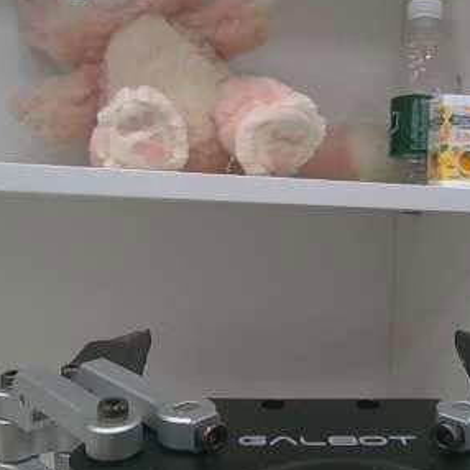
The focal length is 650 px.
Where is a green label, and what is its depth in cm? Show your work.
Location: (410, 109)
Endpoints: (409, 155), (411, 95)
Size in pixels = sqrt((411 - 409)^2 + (155 - 95)^2) = 60 px
Actual size ≈ 5.4 cm
Distance = focal length * actual size / size in pixels = 650 * 5.4 / 60 = 58.5 cm
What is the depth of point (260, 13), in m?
0.56
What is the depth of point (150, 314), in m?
0.66
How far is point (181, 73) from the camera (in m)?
0.55
